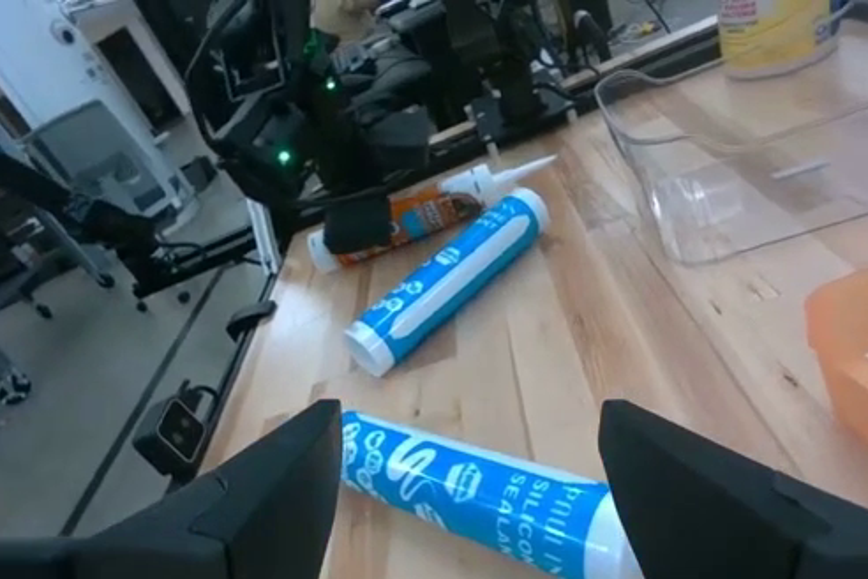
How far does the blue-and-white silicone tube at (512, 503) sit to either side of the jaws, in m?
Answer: Approximately 0.033 m to the right.
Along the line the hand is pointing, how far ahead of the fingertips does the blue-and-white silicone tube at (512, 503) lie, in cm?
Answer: About 12.1 cm, forward only.
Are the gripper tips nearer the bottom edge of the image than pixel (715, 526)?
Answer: No.
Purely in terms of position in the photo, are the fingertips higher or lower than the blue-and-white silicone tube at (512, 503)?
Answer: In the photo, the fingertips appear higher than the blue-and-white silicone tube at (512, 503).
